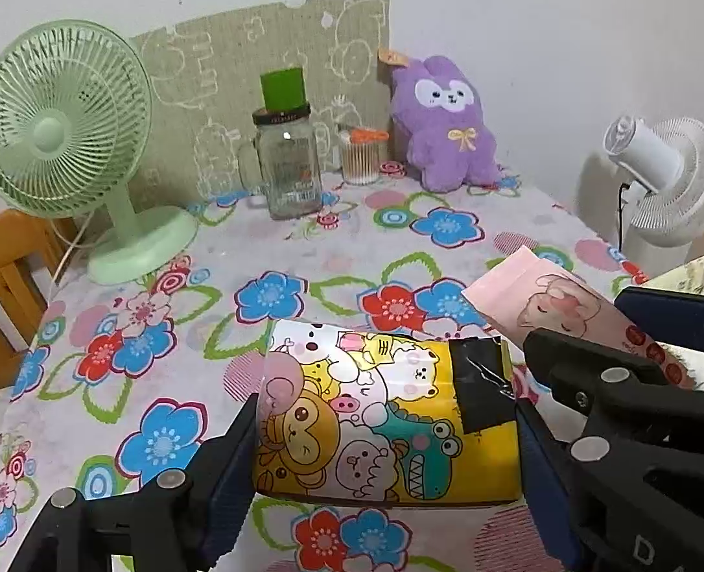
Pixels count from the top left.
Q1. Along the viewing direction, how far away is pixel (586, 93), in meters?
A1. 0.642

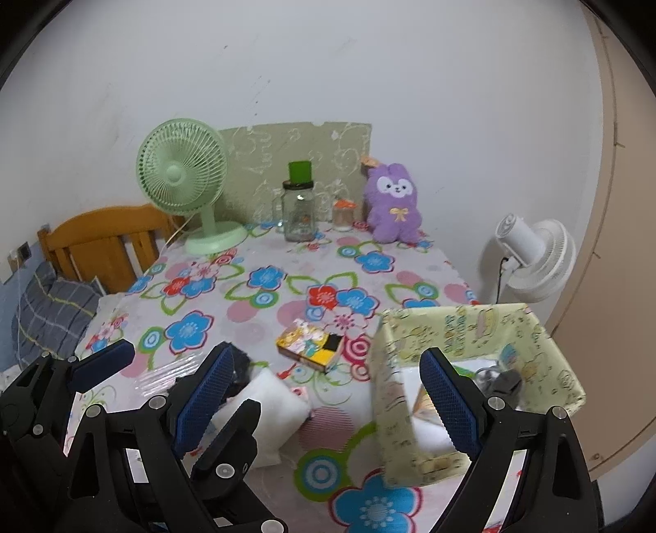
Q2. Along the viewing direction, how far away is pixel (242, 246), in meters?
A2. 0.581

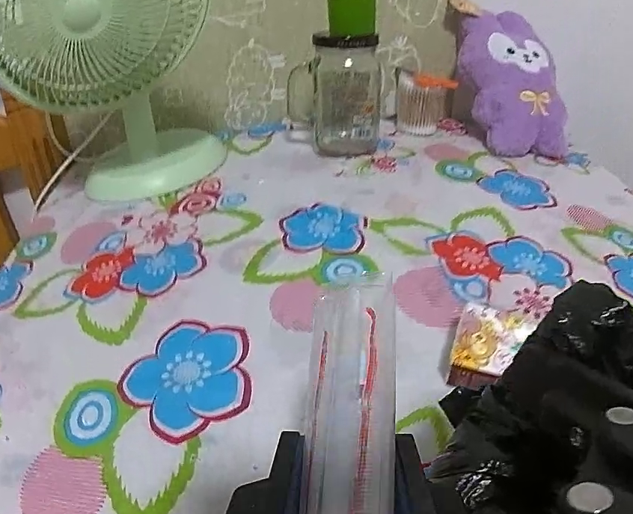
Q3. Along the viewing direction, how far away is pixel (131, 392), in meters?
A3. 0.255

